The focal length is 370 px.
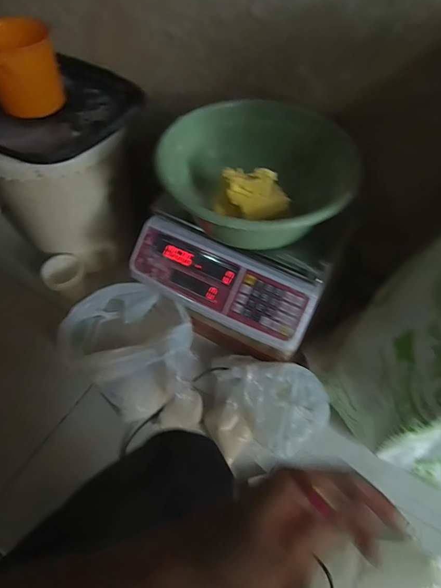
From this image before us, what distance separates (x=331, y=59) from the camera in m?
0.566

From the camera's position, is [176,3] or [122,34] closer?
[176,3]

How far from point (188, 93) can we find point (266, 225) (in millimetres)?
429

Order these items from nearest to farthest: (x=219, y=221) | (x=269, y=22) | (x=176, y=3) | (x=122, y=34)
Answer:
1. (x=219, y=221)
2. (x=269, y=22)
3. (x=176, y=3)
4. (x=122, y=34)

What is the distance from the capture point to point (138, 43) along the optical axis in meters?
0.709

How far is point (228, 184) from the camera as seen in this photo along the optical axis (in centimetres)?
55.7

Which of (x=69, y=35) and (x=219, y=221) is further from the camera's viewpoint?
(x=69, y=35)

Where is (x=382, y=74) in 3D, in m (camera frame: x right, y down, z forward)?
(0.246, -0.332, 0.552)

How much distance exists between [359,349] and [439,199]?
287 mm

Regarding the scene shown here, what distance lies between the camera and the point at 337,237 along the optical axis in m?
0.673

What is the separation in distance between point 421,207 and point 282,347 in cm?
32.3

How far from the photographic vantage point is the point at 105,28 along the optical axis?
0.709 metres

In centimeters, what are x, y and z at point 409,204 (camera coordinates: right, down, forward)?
(31.4, -14.9, 60.9)

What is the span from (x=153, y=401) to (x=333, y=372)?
1.154ft

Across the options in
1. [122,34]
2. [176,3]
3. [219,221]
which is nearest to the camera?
[219,221]

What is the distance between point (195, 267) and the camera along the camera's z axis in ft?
2.054

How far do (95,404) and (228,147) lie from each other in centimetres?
55.6

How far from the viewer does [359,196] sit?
0.650 m

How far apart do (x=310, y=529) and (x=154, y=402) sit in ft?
1.660

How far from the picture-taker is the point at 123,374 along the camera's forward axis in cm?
69.9

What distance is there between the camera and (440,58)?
0.504 meters

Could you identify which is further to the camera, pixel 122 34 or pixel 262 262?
pixel 122 34

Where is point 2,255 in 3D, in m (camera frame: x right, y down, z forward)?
(-0.603, -0.107, 1.039)
